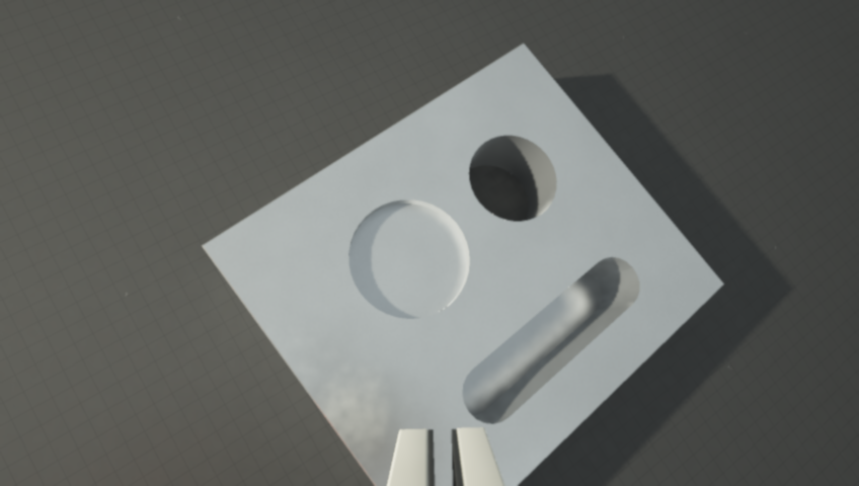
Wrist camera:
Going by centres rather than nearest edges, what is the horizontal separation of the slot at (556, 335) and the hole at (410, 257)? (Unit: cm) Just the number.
7.2
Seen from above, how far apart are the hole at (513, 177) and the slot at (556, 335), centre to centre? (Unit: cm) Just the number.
7.4
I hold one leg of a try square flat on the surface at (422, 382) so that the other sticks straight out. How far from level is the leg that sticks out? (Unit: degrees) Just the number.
90
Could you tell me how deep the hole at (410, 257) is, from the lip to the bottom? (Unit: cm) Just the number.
0.6
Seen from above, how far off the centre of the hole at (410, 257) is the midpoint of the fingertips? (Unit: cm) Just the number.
6.7
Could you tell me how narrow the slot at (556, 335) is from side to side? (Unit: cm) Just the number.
2.5
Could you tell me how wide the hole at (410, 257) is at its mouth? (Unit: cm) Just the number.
5.3
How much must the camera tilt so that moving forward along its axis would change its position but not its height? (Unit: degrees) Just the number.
73
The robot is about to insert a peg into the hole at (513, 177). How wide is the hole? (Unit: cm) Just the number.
4.3
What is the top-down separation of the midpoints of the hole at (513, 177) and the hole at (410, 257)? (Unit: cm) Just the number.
6.3
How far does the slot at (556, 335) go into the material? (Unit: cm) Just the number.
3.5
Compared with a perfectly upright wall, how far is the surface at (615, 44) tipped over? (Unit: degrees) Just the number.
90
